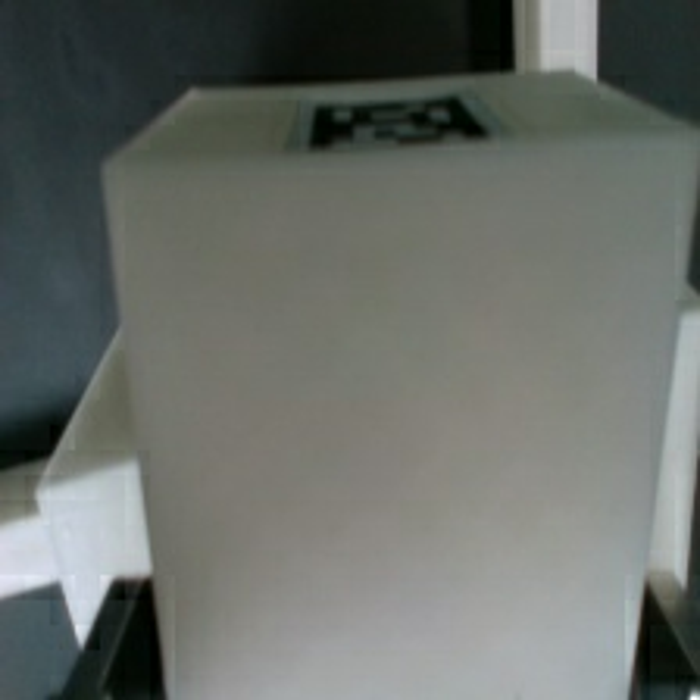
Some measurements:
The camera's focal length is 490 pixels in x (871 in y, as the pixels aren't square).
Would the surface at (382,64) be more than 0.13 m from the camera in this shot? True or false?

True

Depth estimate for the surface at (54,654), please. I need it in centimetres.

26.1 cm, roughly.

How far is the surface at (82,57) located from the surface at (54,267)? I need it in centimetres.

About 5.5 cm, straight-line.

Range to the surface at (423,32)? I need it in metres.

Roughly 0.199 m.

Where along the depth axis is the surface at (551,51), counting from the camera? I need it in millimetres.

Close to 173 mm.

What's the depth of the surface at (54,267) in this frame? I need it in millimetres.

Roughly 221 mm from the viewpoint.

